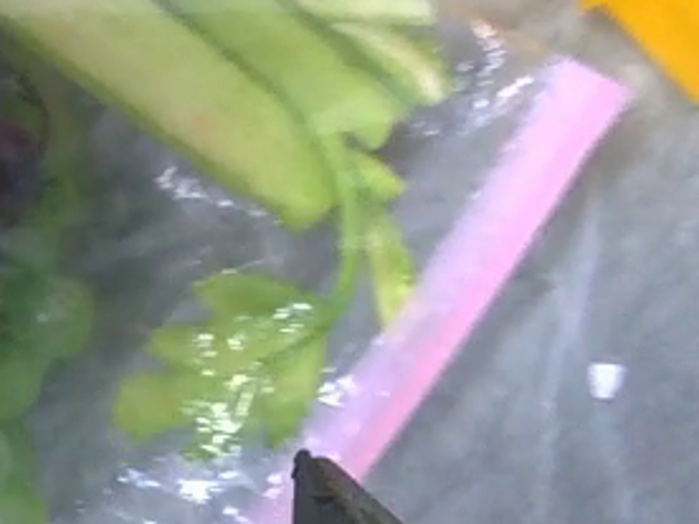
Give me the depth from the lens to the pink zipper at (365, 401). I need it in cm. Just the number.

23.0

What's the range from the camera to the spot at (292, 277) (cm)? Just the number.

23.3

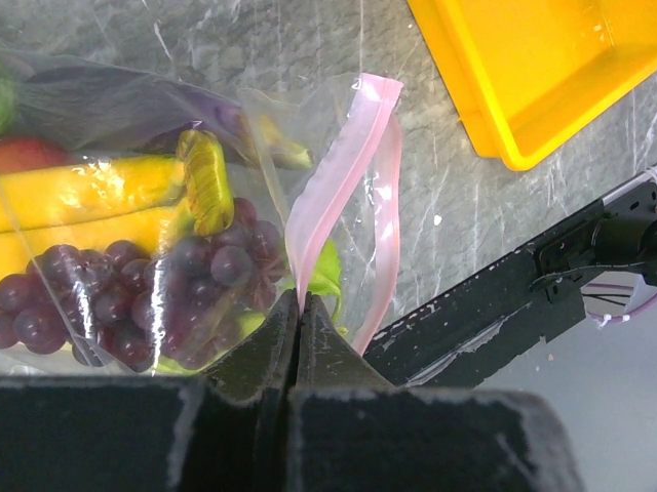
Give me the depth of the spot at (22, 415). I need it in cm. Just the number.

3.2

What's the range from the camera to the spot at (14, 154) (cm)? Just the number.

25.4

